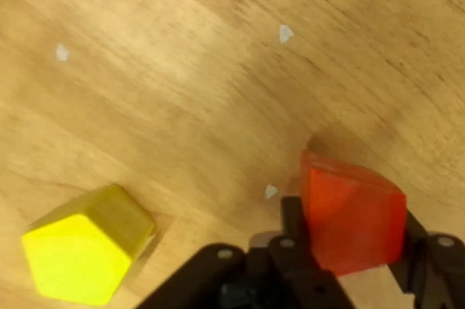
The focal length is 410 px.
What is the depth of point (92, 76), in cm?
17.4
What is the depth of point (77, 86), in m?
0.175
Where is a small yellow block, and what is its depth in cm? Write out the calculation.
Position in the image: (86, 240)
Edge pixels: (46, 296), (121, 188)
Size in the image = sqrt((121 - 46)^2 + (296 - 188)^2) = 131 px
Real size ≈ 5.3 cm
Depth = focal length * real size / size in the image = 410 * 5.3 / 131 = 16.6 cm
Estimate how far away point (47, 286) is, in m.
0.158
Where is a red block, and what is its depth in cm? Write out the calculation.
Position in the image: (354, 201)
Edge pixels: (304, 213), (406, 213)
Size in the image = 406 - 304 = 102 px
Real size ≈ 3.5 cm
Depth = focal length * real size / size in the image = 410 * 3.5 / 102 = 14.1 cm
